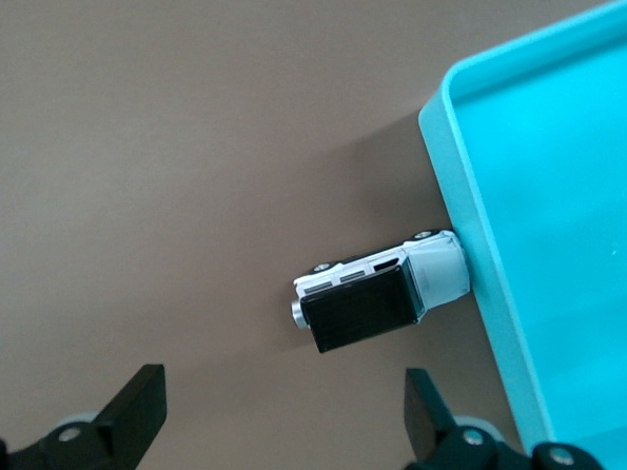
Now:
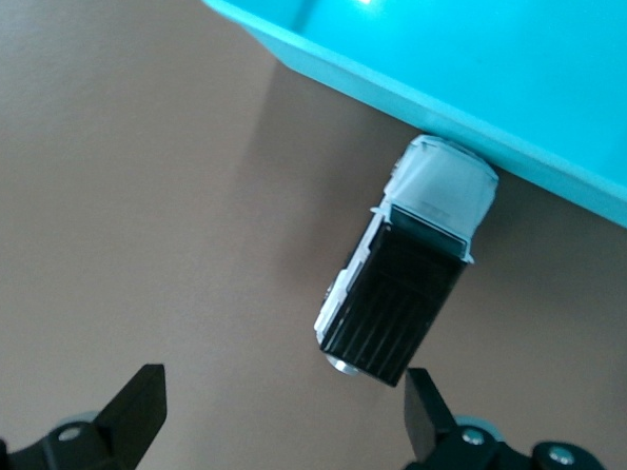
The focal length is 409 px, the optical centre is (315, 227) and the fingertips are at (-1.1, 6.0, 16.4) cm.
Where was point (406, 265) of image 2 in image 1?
[387, 296]
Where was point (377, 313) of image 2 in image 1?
[350, 307]
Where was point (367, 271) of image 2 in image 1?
[365, 281]
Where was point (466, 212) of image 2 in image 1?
[438, 294]
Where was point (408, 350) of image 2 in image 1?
[347, 339]
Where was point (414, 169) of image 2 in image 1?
[434, 248]
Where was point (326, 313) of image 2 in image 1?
[311, 279]
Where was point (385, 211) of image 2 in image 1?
[400, 256]
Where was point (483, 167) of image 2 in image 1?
[467, 278]
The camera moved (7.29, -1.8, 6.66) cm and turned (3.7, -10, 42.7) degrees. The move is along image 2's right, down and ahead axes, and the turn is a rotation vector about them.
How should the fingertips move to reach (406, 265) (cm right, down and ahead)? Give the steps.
Match in image 1: (387, 296)
Lens distortion: small
Corrected for the turn = (387, 296) rotated by (-3.7, 10, -42.7) degrees = (498, 227)
Parallax in x = 498 - 406 = 92 px
Pixels from centre = 498 - 315 = 183 px
Depth = (focal length * move right - pixels from centre * move ahead) / parallax = (409 * 7.29 - 183 * 6.66) / 92 = (2981.61 - 1218.78) / 92 = 1762.83 / 92 = 19.2 cm
Right of the camera = (x - centre x) * depth / focal length = (406 - 315) * 19.2 / 409 = 4.3 cm
Down from the camera = (y - centre y) * depth / focal length = (265 - 227) * 19.2 / 409 = 1.8 cm
Offset = (right, down, depth) - fingertips = (4.3, 1.8, 19.2) - (-1.1, 6.0, 16.4) = (5.4, -4.2, 2.8) cm
Between the fingers? no
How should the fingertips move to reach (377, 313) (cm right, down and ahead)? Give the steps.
Match in image 1: (350, 307)
Lens distortion: small
Corrected for the turn = (350, 307) rotated by (-3.7, 10, -42.7) degrees = (476, 262)
Parallax in x = 476 - 377 = 99 px
Pixels from centre = 476 - 315 = 161 px
Depth = (focal length * move right - pixels from centre * move ahead) / parallax = (409 * 7.29 - 161 * 6.66) / 99 = (2981.61 - 1072.26) / 99 = 1909.35 / 99 = 19.3 cm
Right of the camera = (x - centre x) * depth / focal length = (377 - 315) * 19.3 / 409 = 2.9 cm
Down from the camera = (y - centre y) * depth / focal length = (313 - 227) * 19.3 / 409 = 4.1 cm
Offset = (right, down, depth) - fingertips = (2.9, 4.1, 19.3) - (-1.1, 6.0, 16.4) = (4.0, -1.9, 2.9) cm
Between the fingers? no
